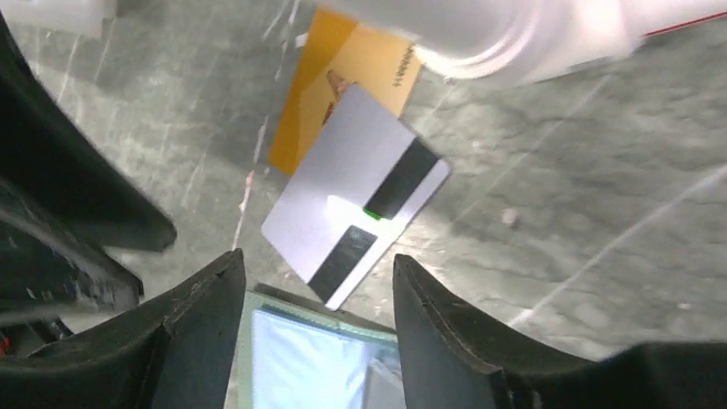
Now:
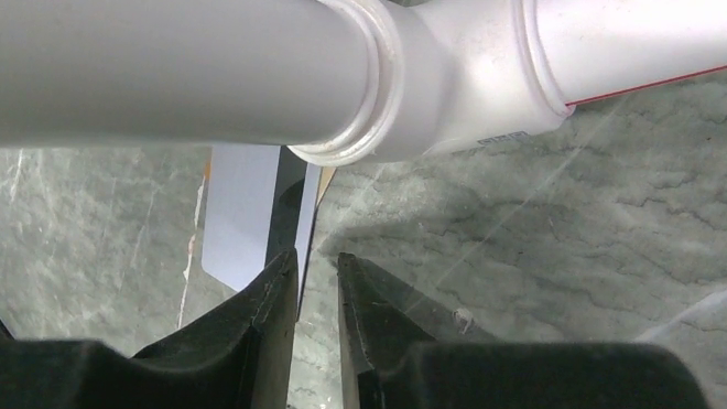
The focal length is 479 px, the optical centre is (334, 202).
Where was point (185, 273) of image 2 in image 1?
[241, 206]
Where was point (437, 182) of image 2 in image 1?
[491, 107]
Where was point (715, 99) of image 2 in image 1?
[713, 33]
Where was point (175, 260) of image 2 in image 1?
[231, 195]
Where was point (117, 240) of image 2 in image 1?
[166, 183]
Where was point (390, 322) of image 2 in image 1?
on the gripper
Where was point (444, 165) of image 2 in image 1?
[498, 94]
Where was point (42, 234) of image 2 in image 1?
hidden
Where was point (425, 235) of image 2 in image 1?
[479, 151]
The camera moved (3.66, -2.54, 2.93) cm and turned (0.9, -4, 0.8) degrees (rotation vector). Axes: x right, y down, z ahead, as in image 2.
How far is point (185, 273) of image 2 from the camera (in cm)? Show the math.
Match in image 1: (241, 206)
Lens distortion: small
Corrected for the turn = (241, 206) rotated by (-0.9, 4, -0.8) degrees = (275, 214)
Disparity in x = 275 - 185 = 90 px
Pixels from centre = 275 - 334 = -59 px
Depth = (focal length * move right - pixels from centre * move ahead) / disparity = (479 * 3.66 - (-59) * 2.93) / 90 = (1753.14 - (-172.87)) / 90 = 1926.01 / 90 = 21.4 cm
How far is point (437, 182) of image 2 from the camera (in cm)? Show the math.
Match in image 1: (491, 107)
Lens distortion: small
Corrected for the turn = (491, 107) rotated by (-0.9, 4, -0.8) degrees = (527, 110)
Disparity in x = 527 - 437 = 90 px
Pixels from centre = 527 - 334 = 193 px
Depth = (focal length * move right - pixels from centre * move ahead) / disparity = (479 * 3.66 - 193 * 2.93) / 90 = (1753.14 - 565.49) / 90 = 1187.65 / 90 = 13.2 cm
